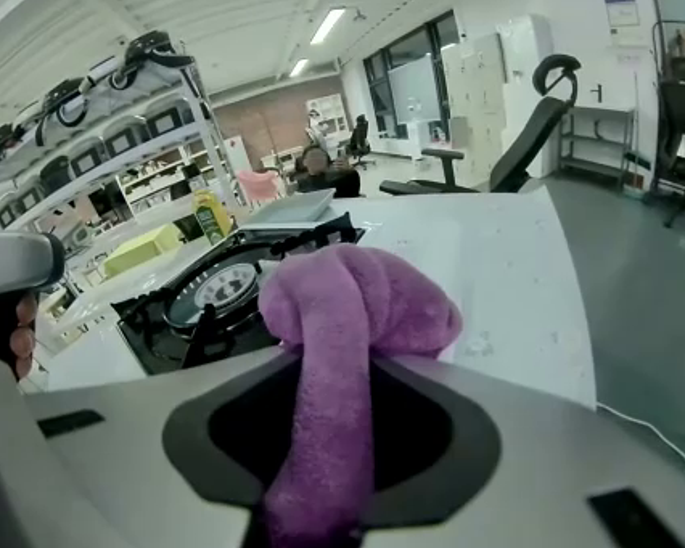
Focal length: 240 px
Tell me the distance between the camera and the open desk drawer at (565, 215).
I can't tell, because I don't see any open desk drawer.
